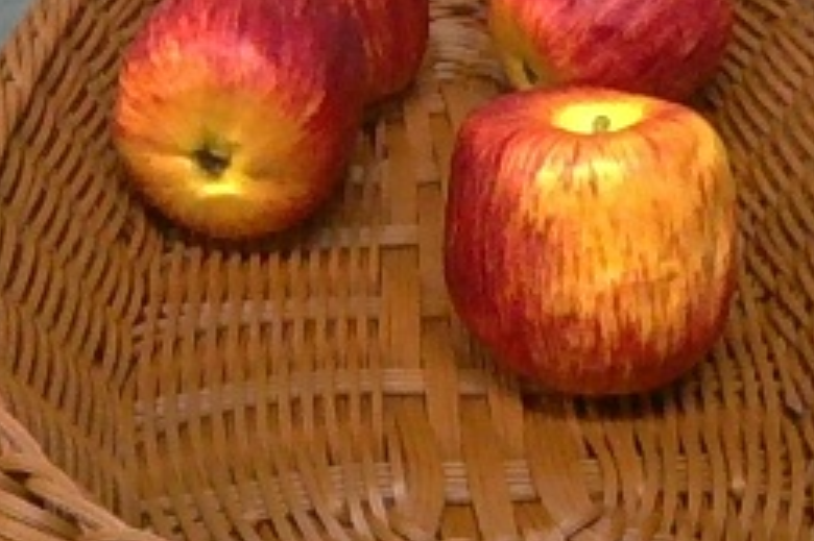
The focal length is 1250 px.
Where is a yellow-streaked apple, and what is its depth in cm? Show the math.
Position in the image: (239, 70)
Endpoints: (117, 96), (364, 96)
Size in the image = 364 - 117 = 247 px
Actual size ~ 6.4 cm
Distance = focal length * actual size / size in the image = 1250 * 6.4 / 247 = 32.4 cm
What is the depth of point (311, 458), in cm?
27.5
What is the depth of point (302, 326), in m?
0.314
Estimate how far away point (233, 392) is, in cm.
29.2
